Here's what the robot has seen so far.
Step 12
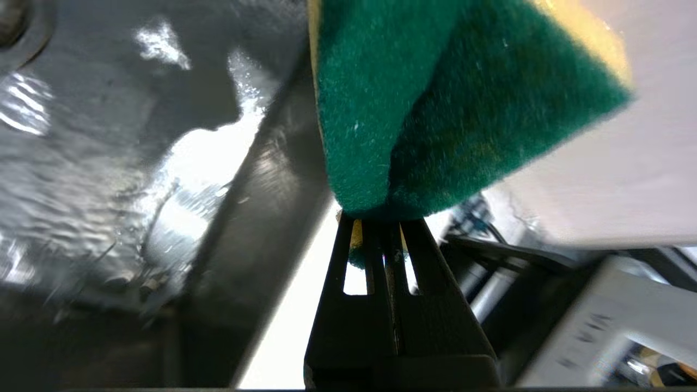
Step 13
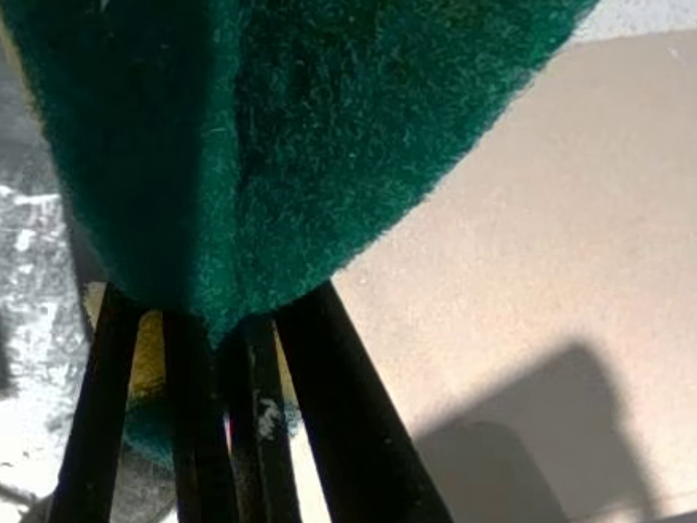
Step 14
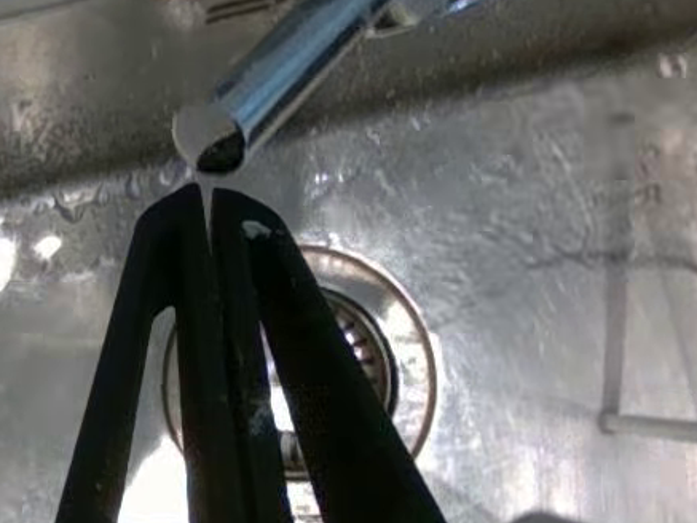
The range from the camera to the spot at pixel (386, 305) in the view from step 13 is 21 inches.
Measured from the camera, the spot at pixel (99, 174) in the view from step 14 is 17 inches away.
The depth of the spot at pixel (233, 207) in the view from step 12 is 17 inches.
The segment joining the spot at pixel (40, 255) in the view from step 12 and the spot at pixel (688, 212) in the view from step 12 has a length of 24 inches.
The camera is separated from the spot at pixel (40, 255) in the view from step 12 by 15 inches.
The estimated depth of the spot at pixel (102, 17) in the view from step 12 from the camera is 13 inches.
